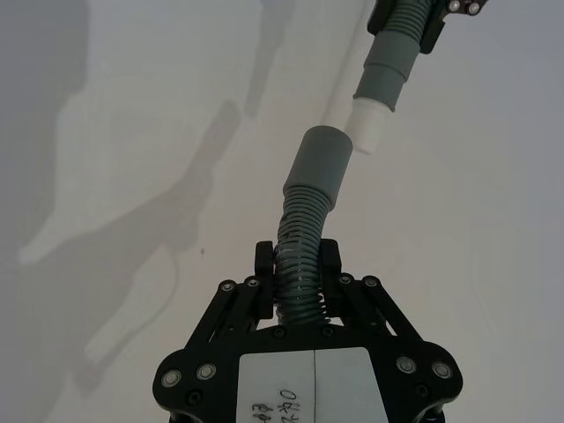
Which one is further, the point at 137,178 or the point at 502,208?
the point at 502,208

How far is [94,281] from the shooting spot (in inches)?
7.76

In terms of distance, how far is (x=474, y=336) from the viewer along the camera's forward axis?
39.9cm

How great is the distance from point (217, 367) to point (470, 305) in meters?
0.386

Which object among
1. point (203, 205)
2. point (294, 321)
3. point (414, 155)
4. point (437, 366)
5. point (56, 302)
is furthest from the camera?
point (414, 155)

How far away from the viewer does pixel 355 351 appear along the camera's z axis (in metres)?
0.109

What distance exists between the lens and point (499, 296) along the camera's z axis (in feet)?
1.331

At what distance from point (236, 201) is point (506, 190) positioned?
0.326 metres

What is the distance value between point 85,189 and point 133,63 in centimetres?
7.3

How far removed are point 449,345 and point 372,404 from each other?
0.362 meters

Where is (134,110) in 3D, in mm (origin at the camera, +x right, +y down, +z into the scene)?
(-84, -57, 194)

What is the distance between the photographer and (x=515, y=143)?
15.61 inches

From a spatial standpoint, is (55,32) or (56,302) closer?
(55,32)

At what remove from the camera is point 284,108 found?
1.030ft

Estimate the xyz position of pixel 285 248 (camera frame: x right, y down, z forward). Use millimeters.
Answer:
(1, 17, 161)

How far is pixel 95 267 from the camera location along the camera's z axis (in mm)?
196

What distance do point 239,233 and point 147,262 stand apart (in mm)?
91

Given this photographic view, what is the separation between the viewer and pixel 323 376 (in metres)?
0.101

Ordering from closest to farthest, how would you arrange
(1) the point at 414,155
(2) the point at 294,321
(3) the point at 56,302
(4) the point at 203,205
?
1. (2) the point at 294,321
2. (3) the point at 56,302
3. (4) the point at 203,205
4. (1) the point at 414,155

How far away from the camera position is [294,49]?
1.002 ft

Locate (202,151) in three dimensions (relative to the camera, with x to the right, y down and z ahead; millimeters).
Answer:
(-57, -42, 243)

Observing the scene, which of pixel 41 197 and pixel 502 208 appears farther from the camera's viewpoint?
pixel 502 208

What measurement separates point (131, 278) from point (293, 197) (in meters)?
0.122
